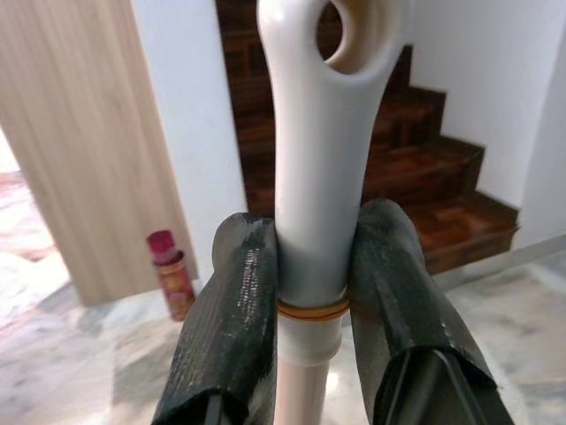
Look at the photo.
camera range to point (236, 191) (meters): 0.866
camera range to point (294, 124) (meters): 0.071
camera range to point (65, 34) (meters): 0.978
